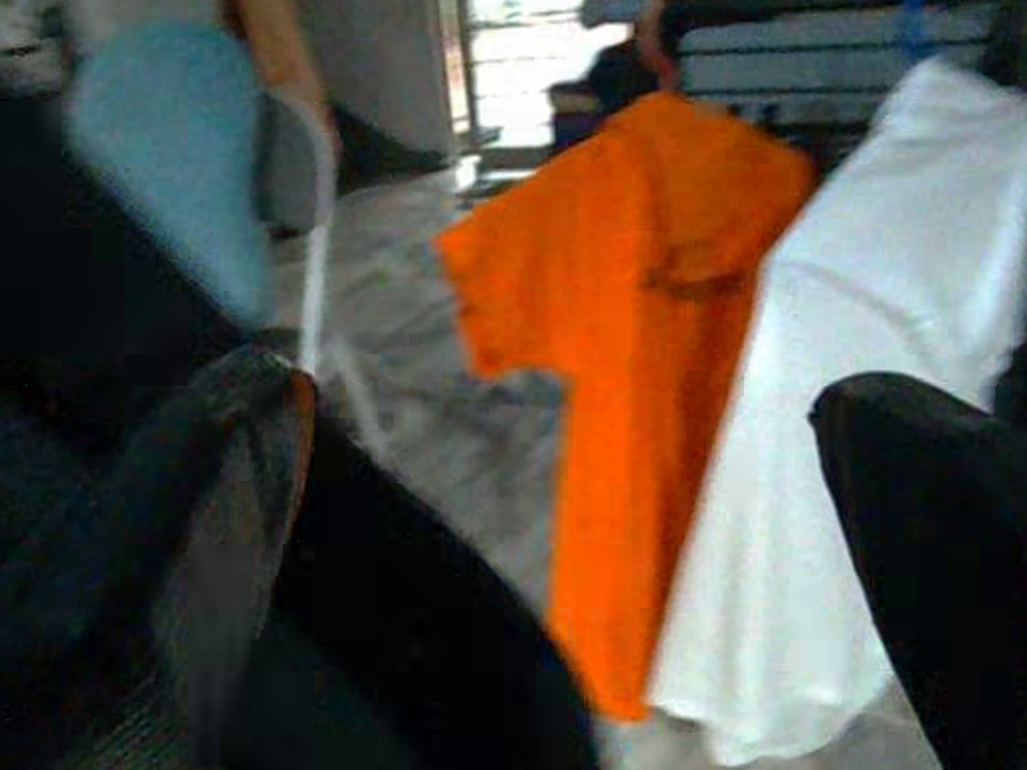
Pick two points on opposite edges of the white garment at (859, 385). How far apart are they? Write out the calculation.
Real size ≈ 67.7 cm
Endpoints: (716, 759), (979, 77)
Size in the image = √((979 - 716)² + (759 - 77)²) = 731 px
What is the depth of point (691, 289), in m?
0.710
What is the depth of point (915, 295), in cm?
66.3
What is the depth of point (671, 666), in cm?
75.7
